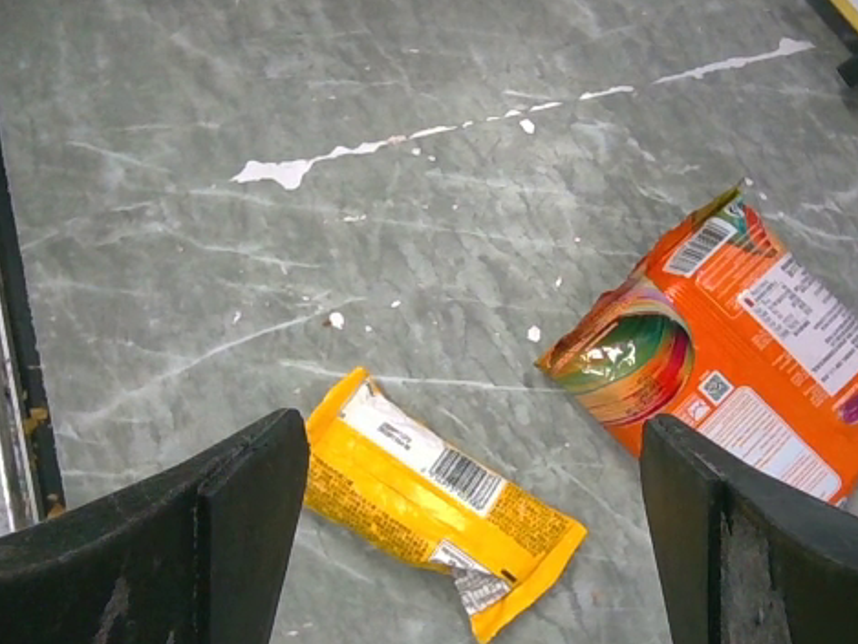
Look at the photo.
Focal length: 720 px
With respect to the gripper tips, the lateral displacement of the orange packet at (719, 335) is 102 millimeters right.
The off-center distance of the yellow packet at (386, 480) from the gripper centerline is 46 millimeters left.
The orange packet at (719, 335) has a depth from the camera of 324 millimeters.
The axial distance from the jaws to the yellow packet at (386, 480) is 66 millimeters.
